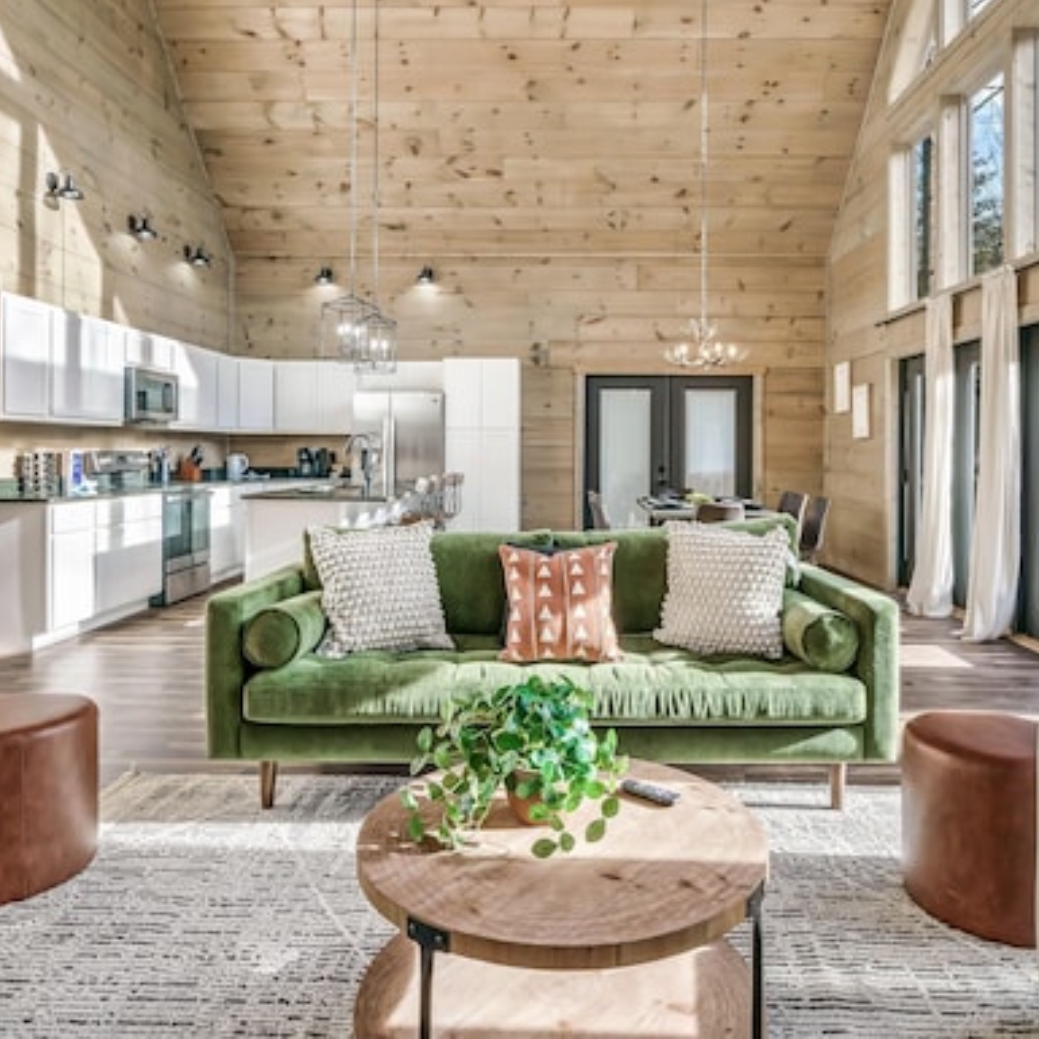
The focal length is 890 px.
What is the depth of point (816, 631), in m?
2.848
